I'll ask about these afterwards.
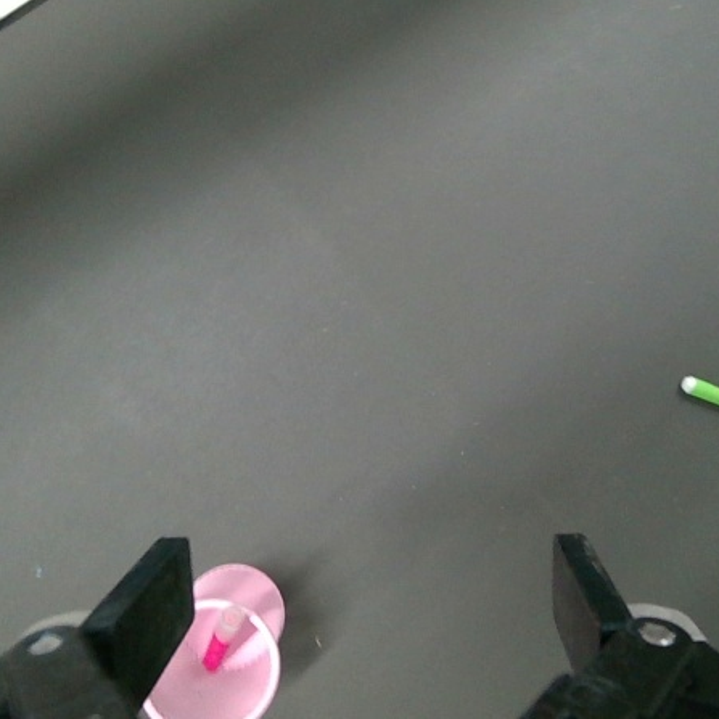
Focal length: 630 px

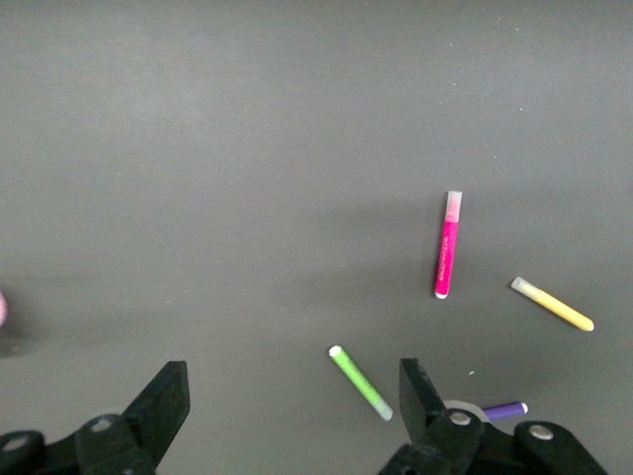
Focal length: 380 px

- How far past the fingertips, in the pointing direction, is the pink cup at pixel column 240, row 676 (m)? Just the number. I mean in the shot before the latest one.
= 0.279
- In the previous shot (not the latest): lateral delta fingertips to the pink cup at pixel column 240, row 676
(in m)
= left by 0.119
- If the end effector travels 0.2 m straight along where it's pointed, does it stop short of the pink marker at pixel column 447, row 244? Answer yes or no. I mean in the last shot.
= Yes.
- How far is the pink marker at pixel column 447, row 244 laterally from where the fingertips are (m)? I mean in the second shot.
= right by 0.163
